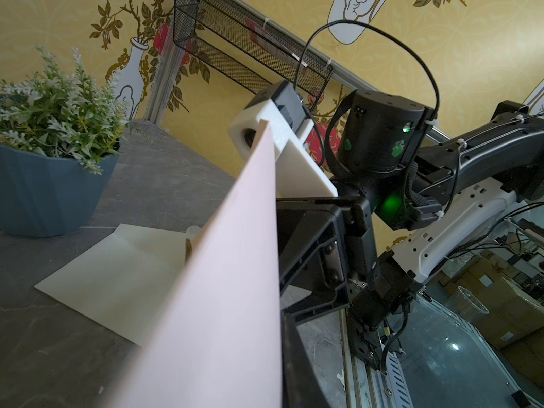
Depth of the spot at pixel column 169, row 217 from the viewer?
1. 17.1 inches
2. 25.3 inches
1. 17.1 inches
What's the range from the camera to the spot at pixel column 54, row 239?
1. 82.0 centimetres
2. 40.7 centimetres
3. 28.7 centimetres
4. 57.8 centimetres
3. 28.7 centimetres
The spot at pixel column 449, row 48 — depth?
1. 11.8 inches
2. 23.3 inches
2. 23.3 inches
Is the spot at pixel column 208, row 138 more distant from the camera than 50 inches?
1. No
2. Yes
1. No
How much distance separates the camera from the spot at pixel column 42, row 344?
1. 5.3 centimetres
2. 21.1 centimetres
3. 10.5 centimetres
2. 21.1 centimetres
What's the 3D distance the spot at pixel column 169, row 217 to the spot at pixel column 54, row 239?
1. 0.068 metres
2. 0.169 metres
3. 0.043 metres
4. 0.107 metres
2. 0.169 metres
